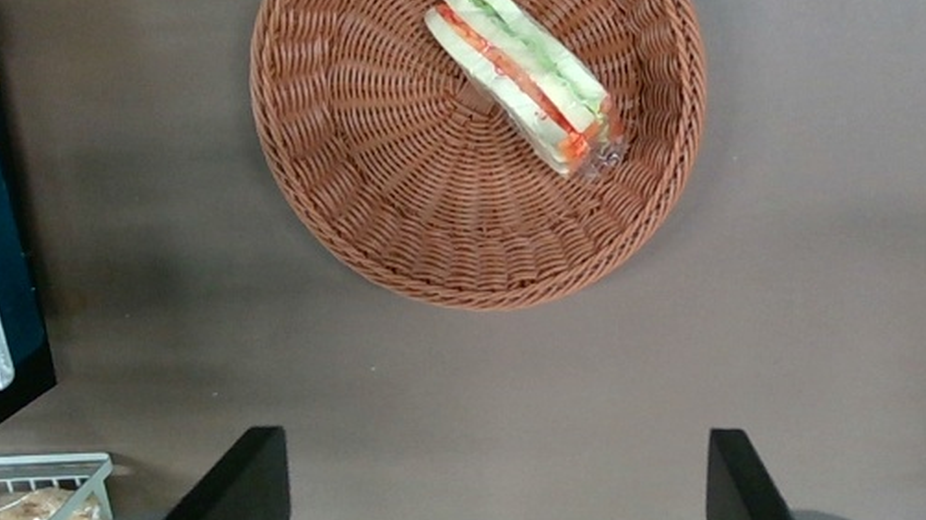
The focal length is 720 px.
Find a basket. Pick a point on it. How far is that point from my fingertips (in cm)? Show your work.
Where the fingertips would meet: at (503, 439), depth ≈ 16.3 cm
Basket: at (377, 128), depth ≈ 50.8 cm
Ahead = object depth - fingertip depth = 50.8 - 16.3 = 34.5 cm
Right of the fingertips ≈ -11.5 cm
Down from the fingertips ≈ -11.1 cm
Distance = √(ahead² + right² + down²) = √(34.5² + (-11.5)² + (-11.1)²) = 38.0 cm
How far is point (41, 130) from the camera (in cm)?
52.3
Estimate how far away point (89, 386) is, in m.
0.58
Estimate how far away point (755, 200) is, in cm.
53.1
